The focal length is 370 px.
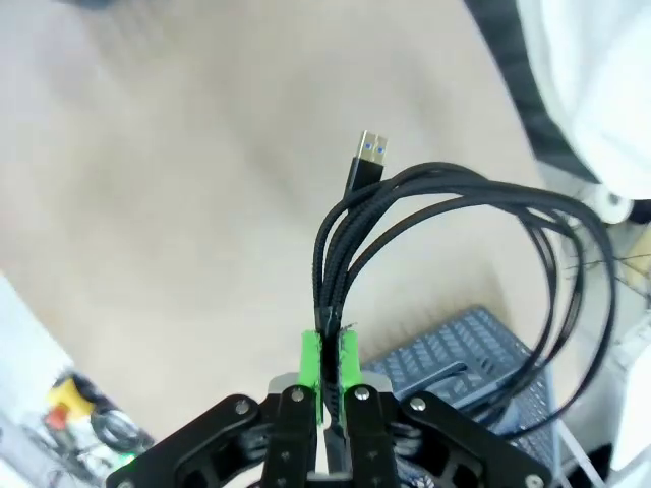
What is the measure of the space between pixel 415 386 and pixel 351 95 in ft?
0.907

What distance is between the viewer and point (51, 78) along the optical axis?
265 millimetres

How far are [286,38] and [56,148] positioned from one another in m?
0.254

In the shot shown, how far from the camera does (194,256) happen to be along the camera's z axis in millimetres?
349

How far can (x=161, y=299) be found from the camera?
364mm

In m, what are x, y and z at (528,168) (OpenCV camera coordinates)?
(0.215, -0.089, 0.342)

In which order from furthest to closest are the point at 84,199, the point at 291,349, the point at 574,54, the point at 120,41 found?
the point at 291,349 → the point at 84,199 → the point at 120,41 → the point at 574,54

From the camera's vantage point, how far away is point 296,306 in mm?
379

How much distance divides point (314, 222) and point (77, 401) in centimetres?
57.5

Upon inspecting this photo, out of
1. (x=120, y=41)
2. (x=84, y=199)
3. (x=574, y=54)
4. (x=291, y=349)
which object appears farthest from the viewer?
(x=291, y=349)

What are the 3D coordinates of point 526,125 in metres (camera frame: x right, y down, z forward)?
(0.209, -0.132, 0.328)

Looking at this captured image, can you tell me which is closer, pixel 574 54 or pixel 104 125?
pixel 574 54

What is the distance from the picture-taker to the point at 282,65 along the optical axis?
29.1 cm

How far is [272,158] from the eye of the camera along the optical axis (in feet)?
1.053

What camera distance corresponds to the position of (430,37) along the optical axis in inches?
11.35

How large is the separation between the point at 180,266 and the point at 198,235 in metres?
0.040

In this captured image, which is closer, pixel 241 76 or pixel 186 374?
pixel 241 76

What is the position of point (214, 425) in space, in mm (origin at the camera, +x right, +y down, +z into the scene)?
(-30, 47, 88)

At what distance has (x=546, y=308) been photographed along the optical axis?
41.3cm

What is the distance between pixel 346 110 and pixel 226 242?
16.7 cm

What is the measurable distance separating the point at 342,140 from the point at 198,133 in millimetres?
130

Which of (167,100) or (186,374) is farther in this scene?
(186,374)

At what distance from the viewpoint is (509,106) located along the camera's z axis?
0.316 m
